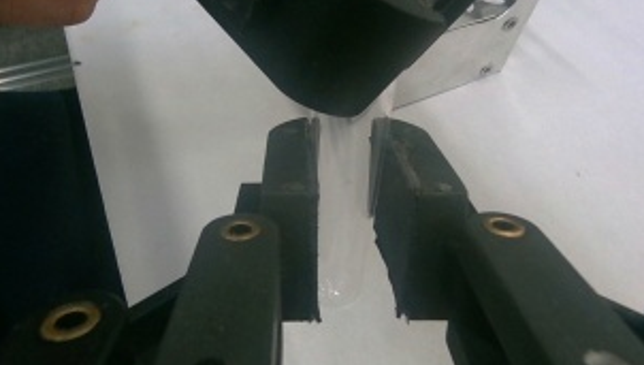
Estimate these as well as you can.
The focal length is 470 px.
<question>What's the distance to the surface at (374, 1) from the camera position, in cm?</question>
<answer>Roughly 5.5 cm</answer>
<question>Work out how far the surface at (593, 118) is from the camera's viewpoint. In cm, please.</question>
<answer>Roughly 25.4 cm</answer>
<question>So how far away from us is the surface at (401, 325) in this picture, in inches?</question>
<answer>Roughly 7.0 in</answer>
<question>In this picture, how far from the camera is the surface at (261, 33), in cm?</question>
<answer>Roughly 6.6 cm</answer>
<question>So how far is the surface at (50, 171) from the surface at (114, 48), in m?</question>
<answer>Roughly 0.077 m</answer>
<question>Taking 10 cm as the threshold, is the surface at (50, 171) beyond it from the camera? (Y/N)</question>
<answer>Y</answer>
